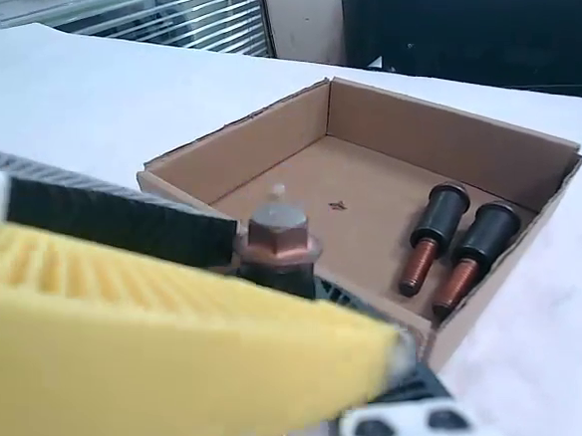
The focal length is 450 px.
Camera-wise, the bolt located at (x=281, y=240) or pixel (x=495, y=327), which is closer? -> The bolt located at (x=281, y=240).
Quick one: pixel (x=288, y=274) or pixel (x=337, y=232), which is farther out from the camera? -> Pixel (x=337, y=232).
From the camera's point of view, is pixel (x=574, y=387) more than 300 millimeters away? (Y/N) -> N.
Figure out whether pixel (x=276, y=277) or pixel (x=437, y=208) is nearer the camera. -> Pixel (x=276, y=277).
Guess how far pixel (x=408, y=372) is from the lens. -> Roughly 89 millimeters.
